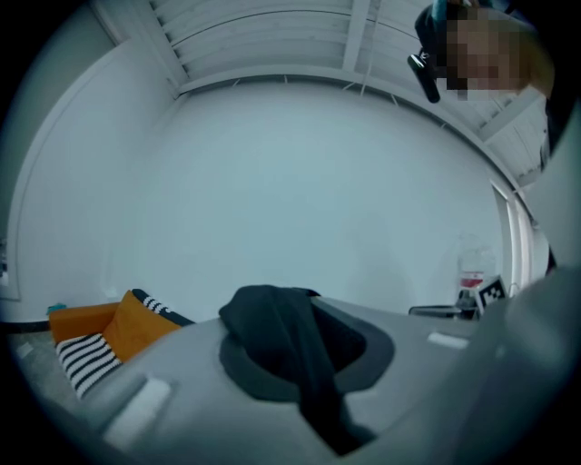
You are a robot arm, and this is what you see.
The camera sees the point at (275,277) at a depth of 616 millimetres.
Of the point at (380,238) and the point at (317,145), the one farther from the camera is the point at (317,145).
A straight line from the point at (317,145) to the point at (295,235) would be 587 millimetres long.
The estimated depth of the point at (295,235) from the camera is 656 millimetres.
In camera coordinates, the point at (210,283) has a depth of 605 millimetres.
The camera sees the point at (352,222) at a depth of 670 millimetres.
